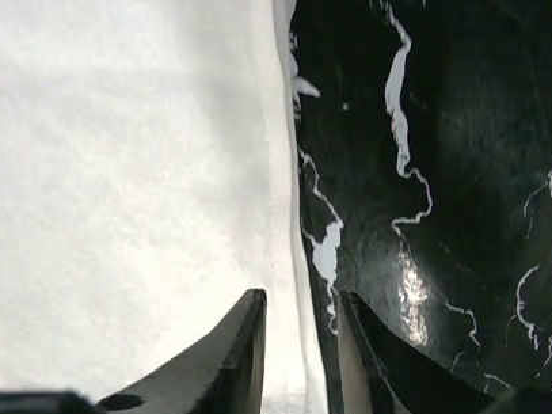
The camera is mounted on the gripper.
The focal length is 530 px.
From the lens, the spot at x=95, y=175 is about 233 mm away.
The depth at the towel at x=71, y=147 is 230 mm.
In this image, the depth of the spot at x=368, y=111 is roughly 204 mm.
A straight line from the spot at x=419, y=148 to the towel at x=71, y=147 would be 144 mm long.
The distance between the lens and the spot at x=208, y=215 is 230 mm.
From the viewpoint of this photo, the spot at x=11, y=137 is 234 mm away.
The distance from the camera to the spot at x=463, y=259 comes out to 216 mm.
